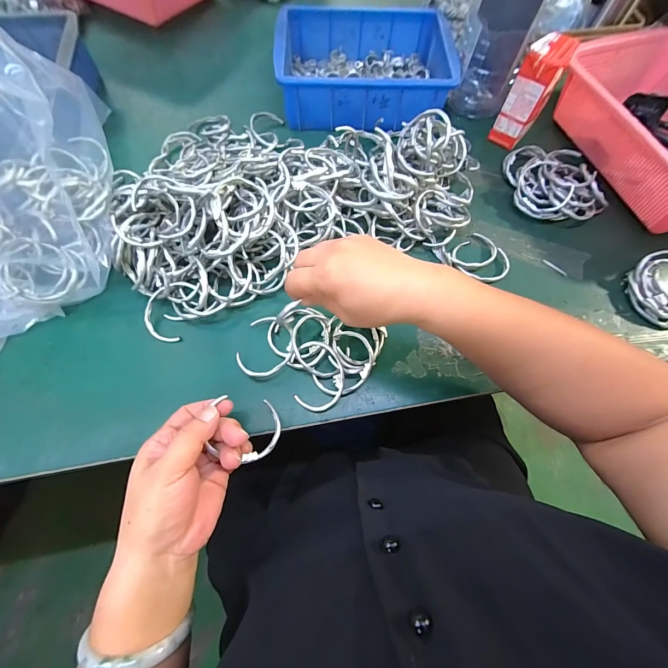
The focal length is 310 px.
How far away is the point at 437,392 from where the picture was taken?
0.324m

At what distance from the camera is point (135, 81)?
0.493 m

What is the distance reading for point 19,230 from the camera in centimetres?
32.9

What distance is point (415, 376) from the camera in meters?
0.328

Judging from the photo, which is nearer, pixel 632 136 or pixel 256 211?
pixel 256 211

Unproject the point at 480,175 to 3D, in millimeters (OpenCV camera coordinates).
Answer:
(202, -218, 430)

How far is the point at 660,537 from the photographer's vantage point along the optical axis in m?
0.189

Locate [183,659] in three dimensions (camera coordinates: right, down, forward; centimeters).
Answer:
(-10.6, 22.9, 22.0)

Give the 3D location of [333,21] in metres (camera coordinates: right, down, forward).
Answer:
(-0.001, -0.465, 0.464)

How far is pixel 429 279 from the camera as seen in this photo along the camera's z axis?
0.228 m

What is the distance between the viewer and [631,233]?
403 millimetres

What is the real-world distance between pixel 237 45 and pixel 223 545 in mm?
757

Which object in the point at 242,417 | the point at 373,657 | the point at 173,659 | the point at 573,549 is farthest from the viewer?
the point at 242,417

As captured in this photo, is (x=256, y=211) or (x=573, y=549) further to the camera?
(x=256, y=211)

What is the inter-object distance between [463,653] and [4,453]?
38.2 cm

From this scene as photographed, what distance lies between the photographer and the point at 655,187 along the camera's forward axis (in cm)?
37.2

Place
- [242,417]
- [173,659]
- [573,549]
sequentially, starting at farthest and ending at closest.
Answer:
[242,417], [173,659], [573,549]

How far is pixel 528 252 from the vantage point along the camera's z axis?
15.24 inches

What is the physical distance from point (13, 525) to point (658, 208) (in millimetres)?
1489

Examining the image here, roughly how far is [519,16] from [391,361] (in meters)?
0.463

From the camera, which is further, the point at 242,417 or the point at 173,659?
the point at 242,417

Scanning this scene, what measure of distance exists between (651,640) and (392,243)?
1.145ft

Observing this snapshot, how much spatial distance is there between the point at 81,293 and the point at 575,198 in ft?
1.954
